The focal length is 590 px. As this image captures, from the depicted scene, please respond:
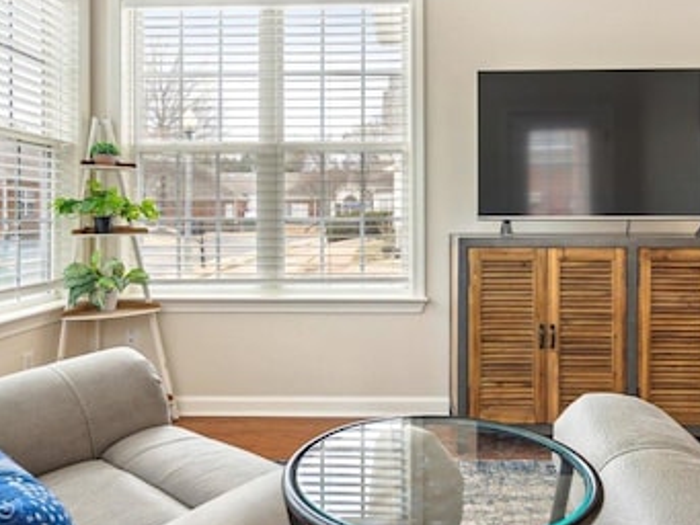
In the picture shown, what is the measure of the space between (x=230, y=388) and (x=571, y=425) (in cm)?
234

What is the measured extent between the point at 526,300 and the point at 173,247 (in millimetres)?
1845

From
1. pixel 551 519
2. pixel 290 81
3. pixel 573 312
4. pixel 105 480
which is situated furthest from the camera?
pixel 290 81

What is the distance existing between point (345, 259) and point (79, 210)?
1.28 meters

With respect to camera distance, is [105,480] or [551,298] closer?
[105,480]

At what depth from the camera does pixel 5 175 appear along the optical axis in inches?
104

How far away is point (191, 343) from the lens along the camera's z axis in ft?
10.5

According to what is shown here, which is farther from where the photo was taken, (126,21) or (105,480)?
(126,21)

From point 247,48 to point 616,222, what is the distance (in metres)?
2.12

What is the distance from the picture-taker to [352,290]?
3.16m

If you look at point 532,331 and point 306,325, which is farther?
point 306,325

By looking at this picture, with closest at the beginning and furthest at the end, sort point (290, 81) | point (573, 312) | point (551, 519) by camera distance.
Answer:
point (551, 519) → point (573, 312) → point (290, 81)

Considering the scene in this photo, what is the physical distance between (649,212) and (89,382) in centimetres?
238

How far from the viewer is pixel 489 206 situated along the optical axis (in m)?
2.77

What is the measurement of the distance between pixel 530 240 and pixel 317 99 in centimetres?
134

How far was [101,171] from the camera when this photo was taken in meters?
3.10

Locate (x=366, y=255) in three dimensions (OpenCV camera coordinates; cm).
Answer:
(10, -5, 314)

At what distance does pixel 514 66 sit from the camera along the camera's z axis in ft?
9.60

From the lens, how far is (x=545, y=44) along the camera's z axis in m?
2.89

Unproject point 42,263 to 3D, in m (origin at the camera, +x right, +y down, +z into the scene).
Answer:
(-1.44, -0.01, 2.92)

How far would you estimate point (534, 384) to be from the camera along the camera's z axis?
2.58m

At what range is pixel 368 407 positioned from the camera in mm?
3131

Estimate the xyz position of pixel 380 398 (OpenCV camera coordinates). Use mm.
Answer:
(170, 697, 3123)
